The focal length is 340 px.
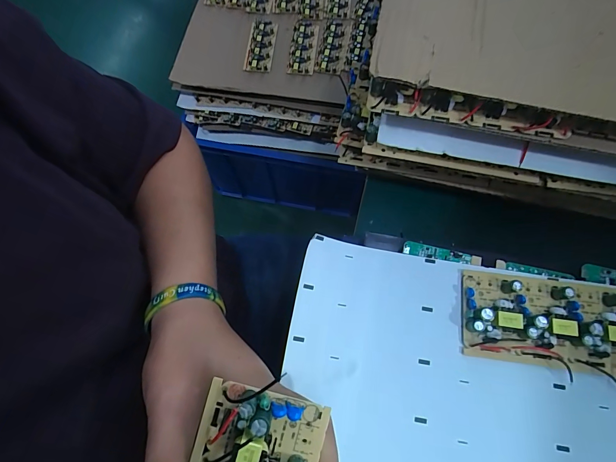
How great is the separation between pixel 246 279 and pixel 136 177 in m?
0.21

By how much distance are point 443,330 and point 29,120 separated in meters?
0.29

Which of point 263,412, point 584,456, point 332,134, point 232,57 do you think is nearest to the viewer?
point 263,412

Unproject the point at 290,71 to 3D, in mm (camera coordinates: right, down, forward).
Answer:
(-39, -356, 753)

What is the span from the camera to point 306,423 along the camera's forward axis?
0.17 metres

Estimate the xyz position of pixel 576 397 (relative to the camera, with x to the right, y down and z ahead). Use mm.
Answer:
(178, 111, 225)

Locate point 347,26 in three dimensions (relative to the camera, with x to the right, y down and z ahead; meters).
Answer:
(0.092, -0.480, 0.793)

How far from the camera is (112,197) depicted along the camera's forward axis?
0.893 feet

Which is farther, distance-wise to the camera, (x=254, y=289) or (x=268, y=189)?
(x=268, y=189)

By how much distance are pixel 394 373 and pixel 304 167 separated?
0.68m

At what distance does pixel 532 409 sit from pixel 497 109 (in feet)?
0.66

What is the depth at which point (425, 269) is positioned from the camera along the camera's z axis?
0.26m

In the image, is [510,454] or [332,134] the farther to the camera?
[332,134]

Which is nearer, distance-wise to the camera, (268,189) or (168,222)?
(168,222)

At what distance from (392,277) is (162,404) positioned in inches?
6.69

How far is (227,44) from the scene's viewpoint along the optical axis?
85.8 cm

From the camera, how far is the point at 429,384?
0.23 meters

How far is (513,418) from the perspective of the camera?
0.22m

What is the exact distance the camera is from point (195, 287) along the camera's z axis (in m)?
0.23

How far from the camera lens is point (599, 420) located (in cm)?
22.1

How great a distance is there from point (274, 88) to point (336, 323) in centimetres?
64.3

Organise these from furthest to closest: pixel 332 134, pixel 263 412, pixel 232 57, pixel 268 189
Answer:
pixel 268 189 → pixel 232 57 → pixel 332 134 → pixel 263 412

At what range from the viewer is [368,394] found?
23.2 centimetres
